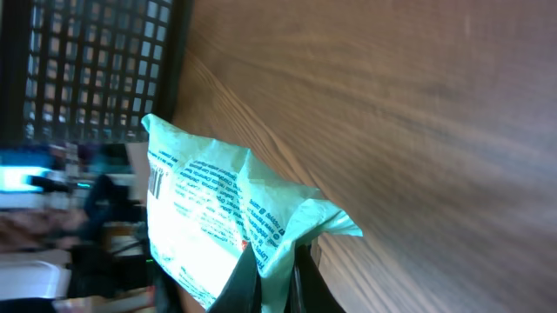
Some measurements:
### Is the point at (59, 62) set back farther from the camera than the point at (178, 94)?
A) No
B) Yes
A

### Compute the norm of the vector from the point at (141, 112) to the point at (224, 241).
A) 1022 millimeters
B) 1856 millimeters
C) 563 millimeters
D) 3371 millimeters
C

### i need the depth for the point at (325, 180)
A) 270 millimeters
B) 161 millimeters
C) 96 millimeters
A

### Could you estimate how far the point at (229, 141) is from the camera?
A) 419 millimeters
B) 223 millimeters
A

### distance from camera to the point at (224, 241)?
A) 110 millimeters
B) 56 millimeters
A

### how far between the point at (59, 62) and the point at (325, 180)
A) 235 millimeters
B) 498 millimeters
B

### Work out how far the point at (141, 112) is from the camera's viewpoint.
A) 329 millimeters
B) 592 millimeters
B

